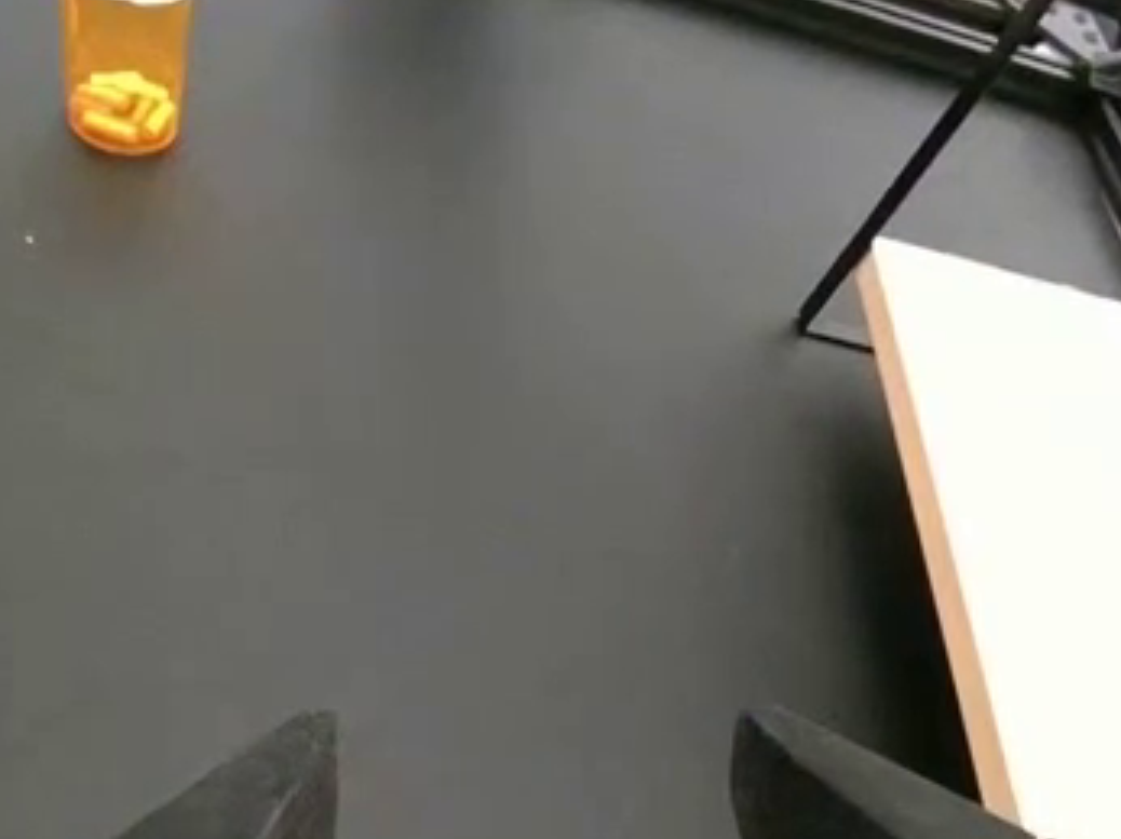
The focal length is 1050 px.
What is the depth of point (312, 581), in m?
0.296
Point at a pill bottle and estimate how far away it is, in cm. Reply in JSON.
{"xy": [121, 66], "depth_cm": 34.0}
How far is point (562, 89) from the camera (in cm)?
45.4
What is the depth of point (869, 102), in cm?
51.7
